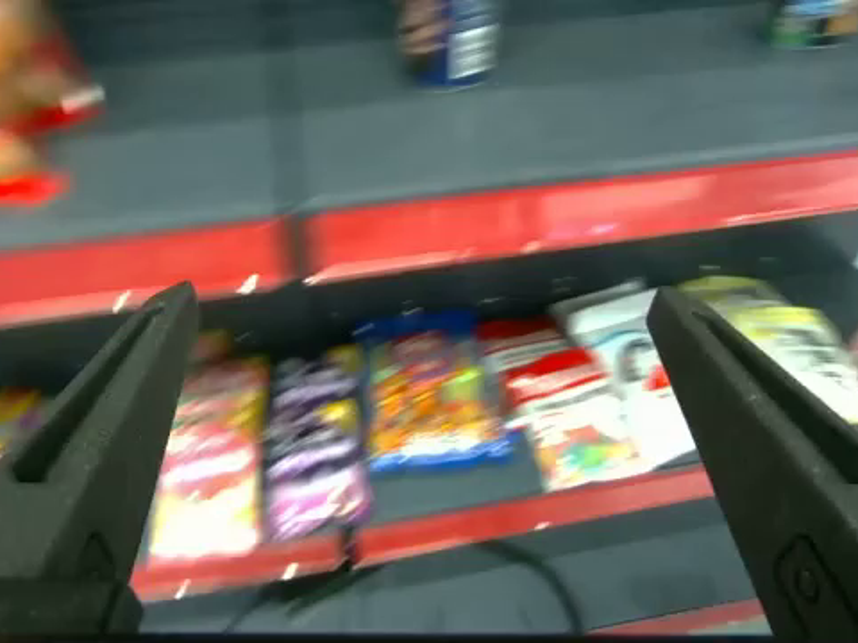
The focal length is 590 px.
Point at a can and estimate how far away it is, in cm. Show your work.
Position in the image: (449, 27)
Endpoints: (401, 44), (496, 44)
Size in the image = 496 - 401 = 95 px
True size: about 7.4 cm
Depth = focal length * true size / size in the image = 590 * 7.4 / 95 = 46.0 cm
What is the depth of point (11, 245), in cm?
33.6
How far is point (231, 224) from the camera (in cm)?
33.9
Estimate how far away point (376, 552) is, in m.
0.64
